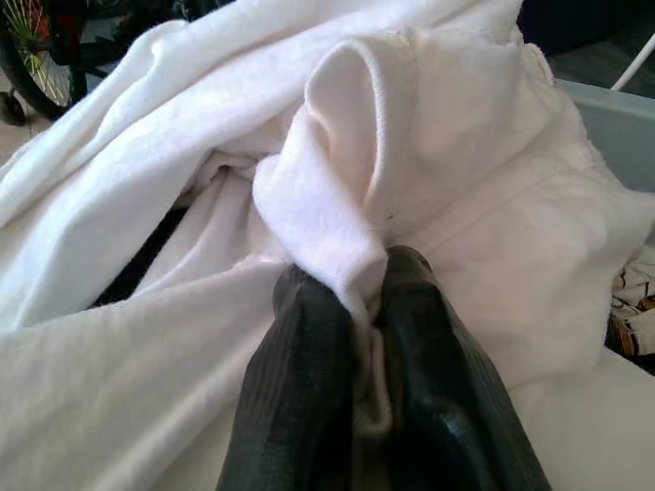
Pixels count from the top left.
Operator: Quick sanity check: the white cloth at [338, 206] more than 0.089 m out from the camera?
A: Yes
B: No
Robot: B
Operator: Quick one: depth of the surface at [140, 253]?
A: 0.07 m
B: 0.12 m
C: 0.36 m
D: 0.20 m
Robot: B
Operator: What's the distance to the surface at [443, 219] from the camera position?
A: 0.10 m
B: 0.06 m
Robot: A
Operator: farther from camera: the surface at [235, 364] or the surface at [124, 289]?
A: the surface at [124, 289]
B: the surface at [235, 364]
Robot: A
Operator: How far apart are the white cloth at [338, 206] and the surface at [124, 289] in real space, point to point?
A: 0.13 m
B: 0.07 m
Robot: B
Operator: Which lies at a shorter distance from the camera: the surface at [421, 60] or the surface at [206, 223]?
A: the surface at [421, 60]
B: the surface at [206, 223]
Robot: A
